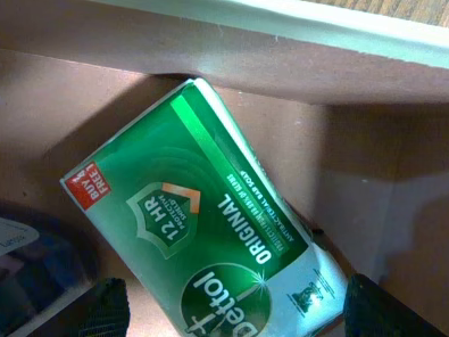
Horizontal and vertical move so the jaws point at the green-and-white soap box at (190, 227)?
1.0 cm left and 0.8 cm up

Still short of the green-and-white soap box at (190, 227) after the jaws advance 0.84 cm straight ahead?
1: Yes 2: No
1

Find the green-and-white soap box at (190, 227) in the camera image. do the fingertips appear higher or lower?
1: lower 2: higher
1

